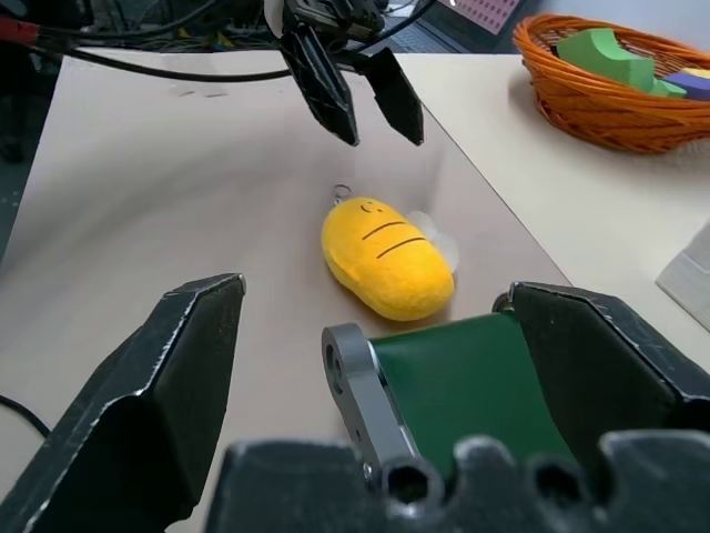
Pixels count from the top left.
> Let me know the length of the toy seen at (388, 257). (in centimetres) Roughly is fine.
Roughly 10 centimetres at its longest.
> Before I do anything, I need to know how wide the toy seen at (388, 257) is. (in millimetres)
Something like 62 millimetres.
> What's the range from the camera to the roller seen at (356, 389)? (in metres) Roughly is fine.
It's 0.18 metres away.
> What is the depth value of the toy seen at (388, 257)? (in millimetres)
Depth: 266 millimetres.
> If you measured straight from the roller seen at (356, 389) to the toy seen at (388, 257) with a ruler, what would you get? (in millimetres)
I'd say 105 millimetres.
